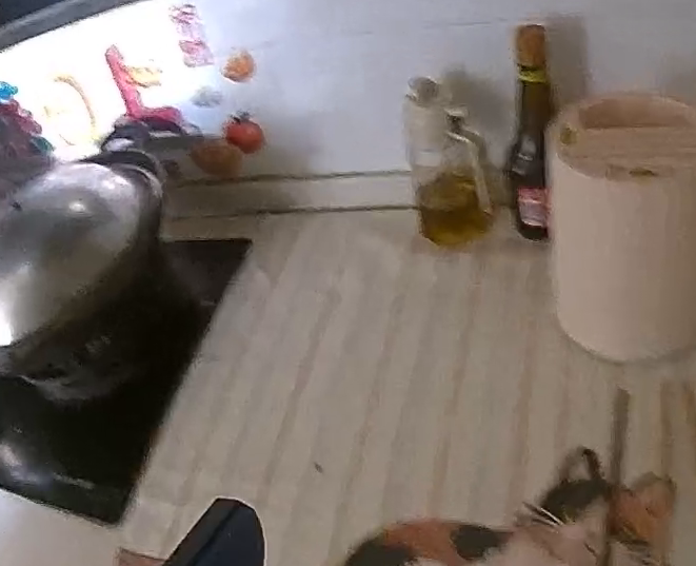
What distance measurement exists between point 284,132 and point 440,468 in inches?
19.89

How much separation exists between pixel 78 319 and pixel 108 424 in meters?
0.148

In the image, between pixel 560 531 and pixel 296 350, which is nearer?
pixel 560 531

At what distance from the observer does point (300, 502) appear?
605mm

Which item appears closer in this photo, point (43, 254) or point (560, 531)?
point (560, 531)

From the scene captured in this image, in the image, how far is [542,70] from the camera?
2.091ft

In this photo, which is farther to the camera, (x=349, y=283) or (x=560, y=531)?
(x=349, y=283)

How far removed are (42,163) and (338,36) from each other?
2.100ft

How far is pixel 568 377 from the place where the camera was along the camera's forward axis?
612 mm

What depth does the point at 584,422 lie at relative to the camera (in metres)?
0.570

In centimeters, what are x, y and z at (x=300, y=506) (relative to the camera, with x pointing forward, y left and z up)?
(60.1, 5.3, -21.2)

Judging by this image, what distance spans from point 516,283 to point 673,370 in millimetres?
212

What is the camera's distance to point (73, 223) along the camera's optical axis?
2.503 feet

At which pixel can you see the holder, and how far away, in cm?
(635, 219), 49.0 cm

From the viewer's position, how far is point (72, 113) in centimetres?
97.3

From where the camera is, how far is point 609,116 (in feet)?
1.826

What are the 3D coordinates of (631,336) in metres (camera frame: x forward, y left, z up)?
(0.574, -0.270, -0.051)

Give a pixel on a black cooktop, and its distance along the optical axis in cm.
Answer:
(50, 418), 78.2 cm

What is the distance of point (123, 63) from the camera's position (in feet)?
2.868
